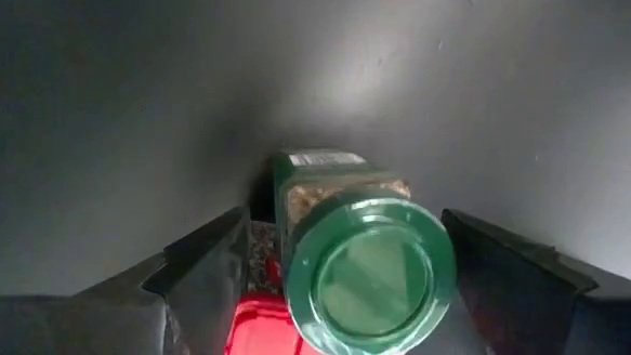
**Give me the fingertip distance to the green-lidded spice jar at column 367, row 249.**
Approx. 0.024 metres.

